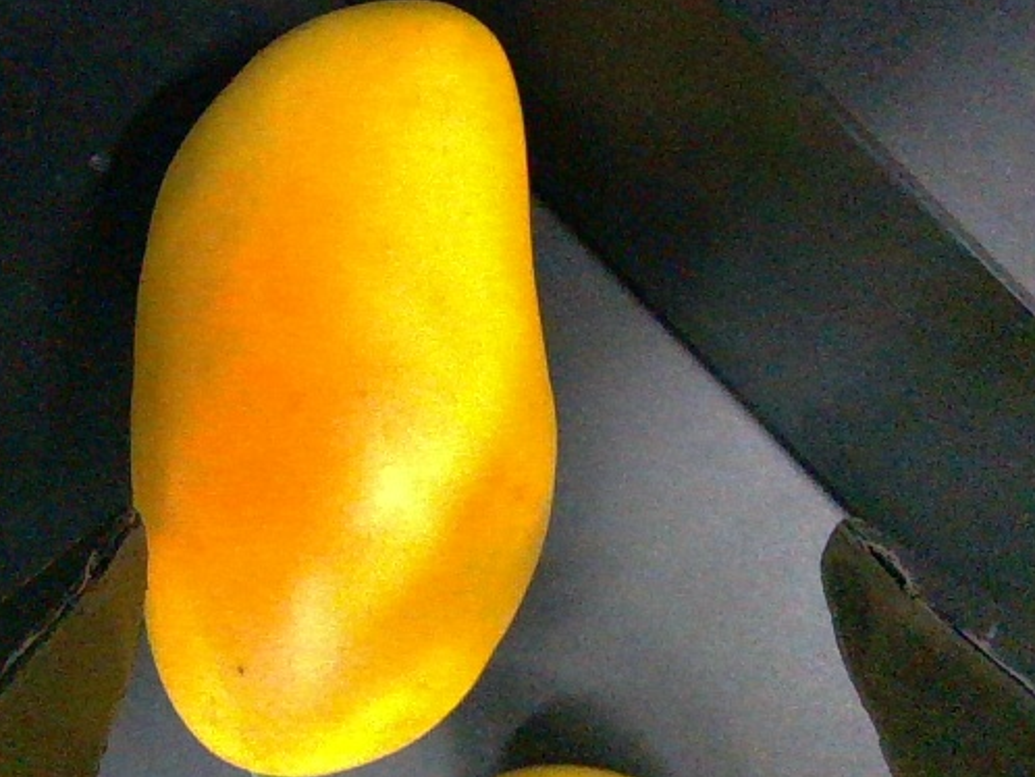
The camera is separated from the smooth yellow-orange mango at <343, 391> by 10cm.
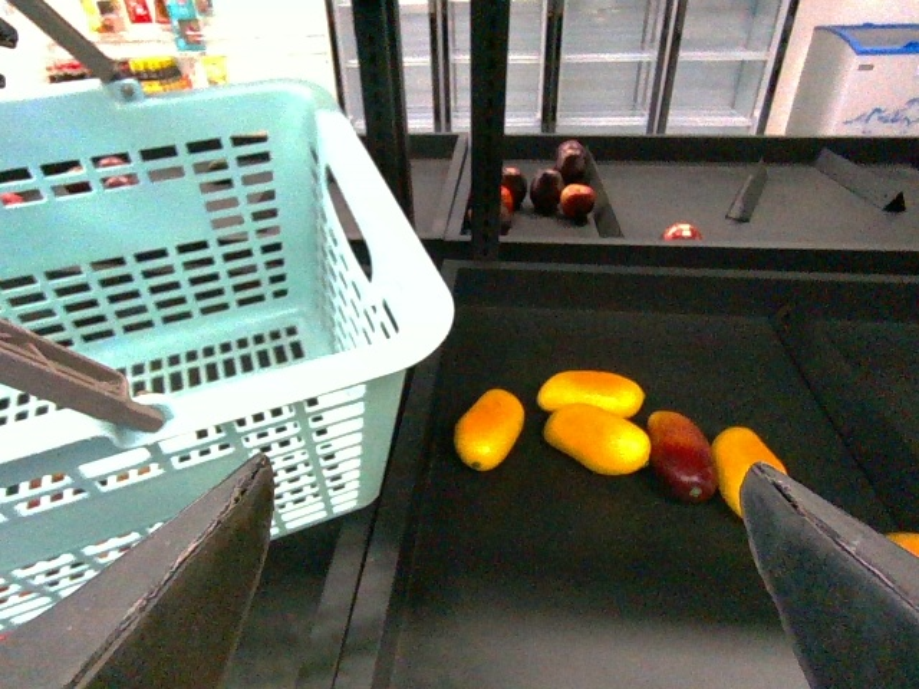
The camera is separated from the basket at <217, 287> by 46cm.
